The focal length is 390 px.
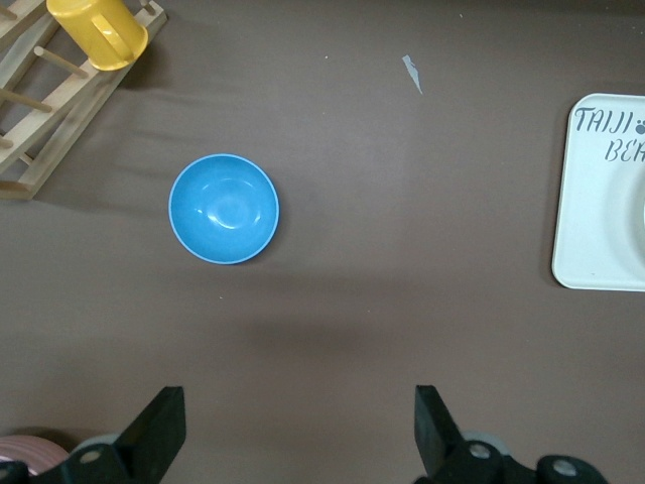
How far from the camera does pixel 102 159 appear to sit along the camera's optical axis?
521 millimetres

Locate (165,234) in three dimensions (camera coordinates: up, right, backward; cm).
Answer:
(1.7, -21.9, -53.3)

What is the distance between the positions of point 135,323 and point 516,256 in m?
0.544

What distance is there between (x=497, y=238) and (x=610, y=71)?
268 mm

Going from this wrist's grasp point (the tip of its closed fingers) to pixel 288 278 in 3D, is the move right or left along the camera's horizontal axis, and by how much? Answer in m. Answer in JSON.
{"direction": "left", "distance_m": 0.041}

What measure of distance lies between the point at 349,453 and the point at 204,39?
2.004ft

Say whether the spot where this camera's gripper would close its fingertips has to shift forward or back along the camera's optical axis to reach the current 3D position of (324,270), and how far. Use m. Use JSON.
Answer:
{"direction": "forward", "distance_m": 0.379}

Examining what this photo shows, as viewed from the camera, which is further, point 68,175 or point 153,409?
point 68,175

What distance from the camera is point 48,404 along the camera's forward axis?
0.556 metres

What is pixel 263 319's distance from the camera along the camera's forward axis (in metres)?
0.548

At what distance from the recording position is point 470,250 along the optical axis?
21.44 inches

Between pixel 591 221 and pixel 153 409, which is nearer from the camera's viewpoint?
pixel 153 409

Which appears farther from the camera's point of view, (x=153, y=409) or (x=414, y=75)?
(x=414, y=75)

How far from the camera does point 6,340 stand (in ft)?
1.787

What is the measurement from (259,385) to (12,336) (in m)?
0.353

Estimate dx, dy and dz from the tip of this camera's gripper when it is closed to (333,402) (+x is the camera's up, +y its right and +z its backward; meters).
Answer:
(-0.164, 0.021, -0.399)

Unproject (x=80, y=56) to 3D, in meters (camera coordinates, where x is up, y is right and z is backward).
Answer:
(0.248, -0.321, -0.506)

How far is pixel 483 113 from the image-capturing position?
1.723ft

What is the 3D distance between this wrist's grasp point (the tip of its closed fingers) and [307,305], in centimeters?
38.4

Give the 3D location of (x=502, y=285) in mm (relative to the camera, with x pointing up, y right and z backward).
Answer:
(-56, 250, -551)

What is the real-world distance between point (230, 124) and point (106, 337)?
34.4 cm

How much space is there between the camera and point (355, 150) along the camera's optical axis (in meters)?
0.527

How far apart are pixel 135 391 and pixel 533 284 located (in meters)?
0.589

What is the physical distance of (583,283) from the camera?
54.8 centimetres

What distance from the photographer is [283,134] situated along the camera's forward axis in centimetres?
52.3
